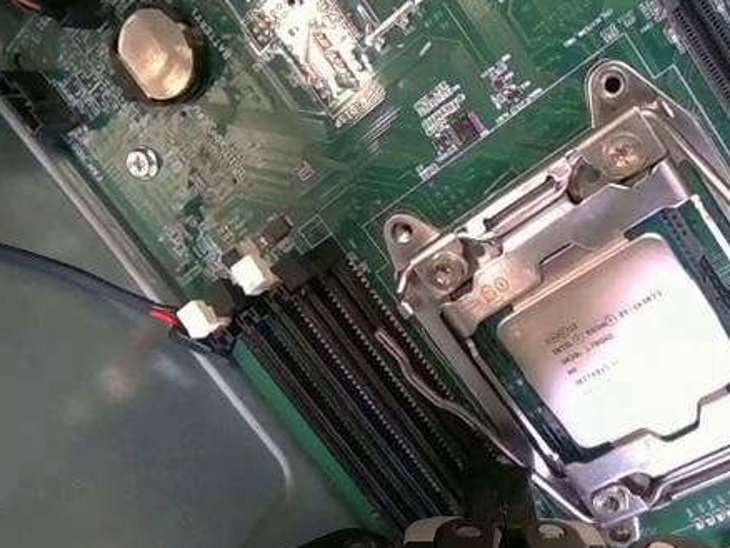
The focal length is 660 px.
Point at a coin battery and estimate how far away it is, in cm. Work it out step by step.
Location: (160, 54)
Edges: (160, 7), (160, 104)
Size in the image = 104 - 7 = 97 px
Real size ≈ 2.1 cm
Distance = focal length · real size / size in the image = 660 · 2.1 / 97 = 14.3 cm
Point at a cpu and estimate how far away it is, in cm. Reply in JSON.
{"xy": [639, 355], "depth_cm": 14.5}
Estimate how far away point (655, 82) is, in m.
0.13
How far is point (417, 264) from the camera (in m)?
0.15
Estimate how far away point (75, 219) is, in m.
0.17
